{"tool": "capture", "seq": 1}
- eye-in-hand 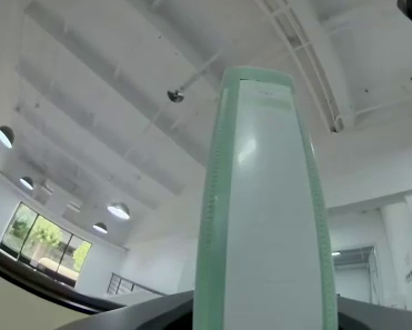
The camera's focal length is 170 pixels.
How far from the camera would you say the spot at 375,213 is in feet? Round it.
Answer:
7 feet
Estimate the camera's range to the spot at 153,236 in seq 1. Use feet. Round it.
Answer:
14 feet
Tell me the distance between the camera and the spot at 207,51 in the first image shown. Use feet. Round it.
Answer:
7 feet
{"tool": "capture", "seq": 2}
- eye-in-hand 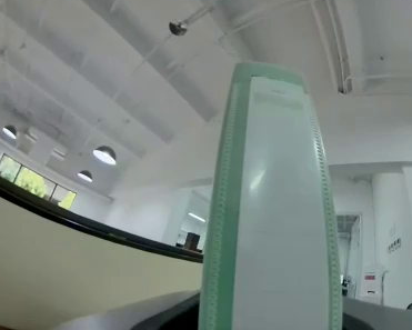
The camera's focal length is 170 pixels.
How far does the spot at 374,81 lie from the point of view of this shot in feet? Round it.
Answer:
5 feet
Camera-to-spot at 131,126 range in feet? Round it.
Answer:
14 feet
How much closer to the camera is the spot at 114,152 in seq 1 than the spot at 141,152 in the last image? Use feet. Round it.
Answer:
4 feet
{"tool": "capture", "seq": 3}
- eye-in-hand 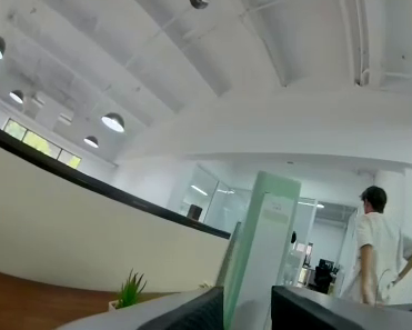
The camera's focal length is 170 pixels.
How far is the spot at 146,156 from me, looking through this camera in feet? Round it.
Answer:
15 feet
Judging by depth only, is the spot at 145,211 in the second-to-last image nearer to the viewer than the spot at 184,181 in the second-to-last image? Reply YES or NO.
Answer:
NO
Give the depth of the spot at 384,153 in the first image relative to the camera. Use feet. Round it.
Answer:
4 feet
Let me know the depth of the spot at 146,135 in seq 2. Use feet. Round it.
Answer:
15 feet
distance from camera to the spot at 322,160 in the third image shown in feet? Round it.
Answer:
5 feet
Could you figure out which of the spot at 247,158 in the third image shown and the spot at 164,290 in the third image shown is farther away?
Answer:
The spot at 247,158 in the third image shown
